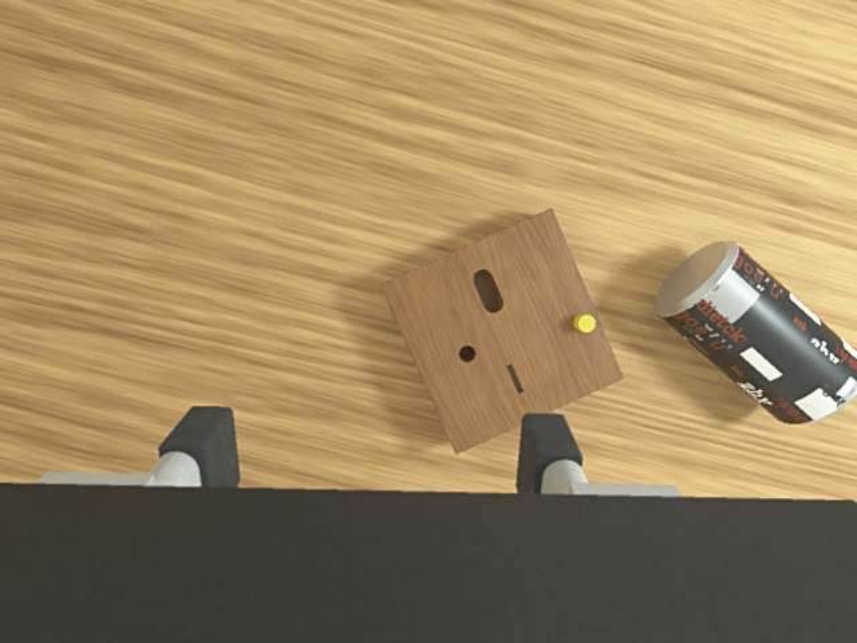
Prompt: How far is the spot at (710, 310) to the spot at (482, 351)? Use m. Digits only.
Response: 0.144

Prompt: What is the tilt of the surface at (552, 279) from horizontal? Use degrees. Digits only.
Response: 0

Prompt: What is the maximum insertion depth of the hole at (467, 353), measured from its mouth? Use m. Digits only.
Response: 0.022

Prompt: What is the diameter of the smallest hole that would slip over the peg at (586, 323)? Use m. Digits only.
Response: 0.011

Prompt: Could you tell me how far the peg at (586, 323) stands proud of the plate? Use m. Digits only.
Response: 0.010

